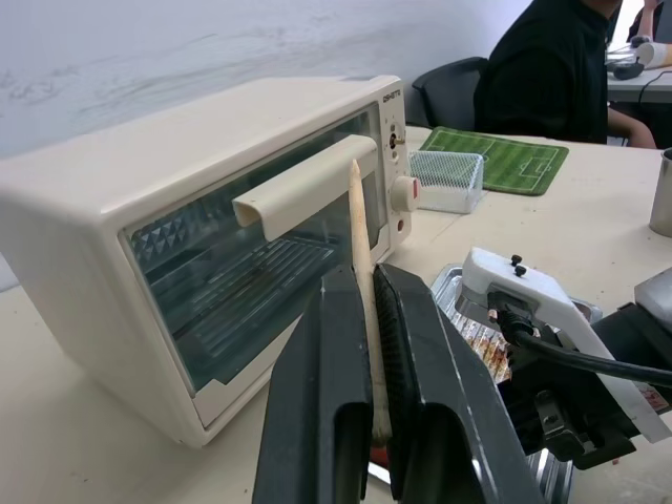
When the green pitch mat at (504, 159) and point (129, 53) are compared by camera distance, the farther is the green pitch mat at (504, 159).
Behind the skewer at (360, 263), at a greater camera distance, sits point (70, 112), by forty-three centimetres.
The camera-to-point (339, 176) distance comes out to thirty centimetres.
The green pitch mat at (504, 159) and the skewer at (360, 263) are sixty-six centimetres apart.
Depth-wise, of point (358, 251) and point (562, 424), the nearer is point (358, 251).
